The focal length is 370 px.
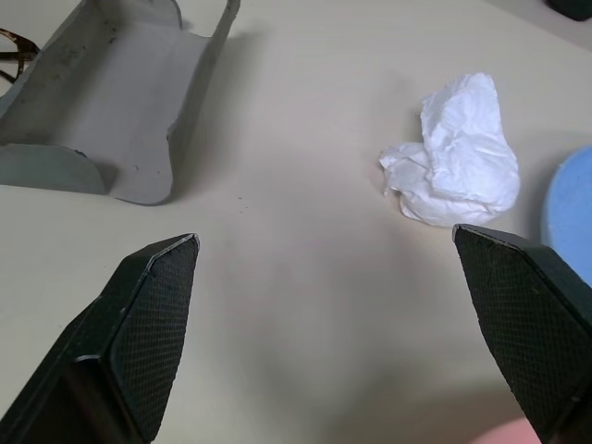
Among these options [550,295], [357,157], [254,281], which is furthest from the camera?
[357,157]

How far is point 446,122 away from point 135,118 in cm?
18.0

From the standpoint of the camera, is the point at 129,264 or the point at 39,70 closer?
the point at 129,264

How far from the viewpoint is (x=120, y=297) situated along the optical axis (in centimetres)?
6.3

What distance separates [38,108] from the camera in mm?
191

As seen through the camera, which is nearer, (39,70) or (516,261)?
(516,261)

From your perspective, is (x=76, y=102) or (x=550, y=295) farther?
(x=76, y=102)

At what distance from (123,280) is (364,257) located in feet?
0.458

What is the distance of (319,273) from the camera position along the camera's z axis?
0.586 feet

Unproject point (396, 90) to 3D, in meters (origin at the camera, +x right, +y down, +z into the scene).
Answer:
(0.078, -0.098, 0.272)

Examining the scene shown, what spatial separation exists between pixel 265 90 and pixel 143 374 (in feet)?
0.715

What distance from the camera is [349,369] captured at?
6.05 inches

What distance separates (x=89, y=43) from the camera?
230mm

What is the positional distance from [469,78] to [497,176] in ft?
0.226

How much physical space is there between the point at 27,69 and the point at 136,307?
0.643 feet

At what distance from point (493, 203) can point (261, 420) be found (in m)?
0.148

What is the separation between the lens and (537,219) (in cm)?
22.1

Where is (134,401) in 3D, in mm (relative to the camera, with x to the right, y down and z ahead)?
(-27, 31, 62)

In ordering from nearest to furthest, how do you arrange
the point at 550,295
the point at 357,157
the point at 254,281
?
the point at 550,295
the point at 254,281
the point at 357,157

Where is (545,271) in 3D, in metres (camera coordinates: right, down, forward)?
(0.046, 0.009, 0.066)

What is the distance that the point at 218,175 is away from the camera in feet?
0.666

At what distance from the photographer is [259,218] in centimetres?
19.2

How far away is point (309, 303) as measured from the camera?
0.548 ft
